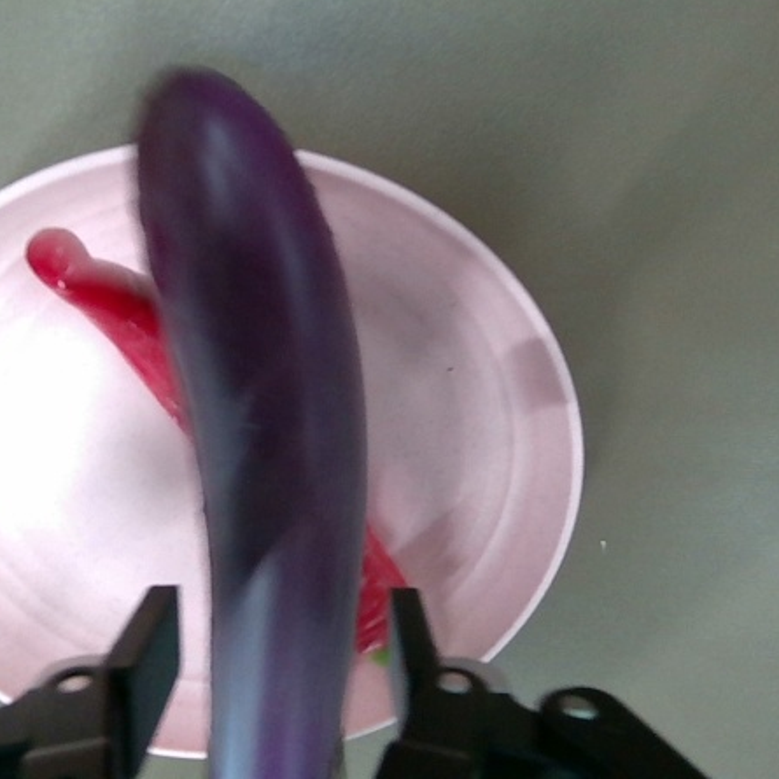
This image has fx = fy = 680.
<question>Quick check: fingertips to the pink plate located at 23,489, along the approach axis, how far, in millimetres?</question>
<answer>42 mm</answer>
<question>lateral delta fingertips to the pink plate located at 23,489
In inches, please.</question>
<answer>3.2 in left</answer>
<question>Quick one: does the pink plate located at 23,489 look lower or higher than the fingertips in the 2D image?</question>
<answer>Higher</answer>
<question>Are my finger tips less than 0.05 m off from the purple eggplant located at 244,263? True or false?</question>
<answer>False</answer>
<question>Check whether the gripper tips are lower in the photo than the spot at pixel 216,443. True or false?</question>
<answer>True</answer>
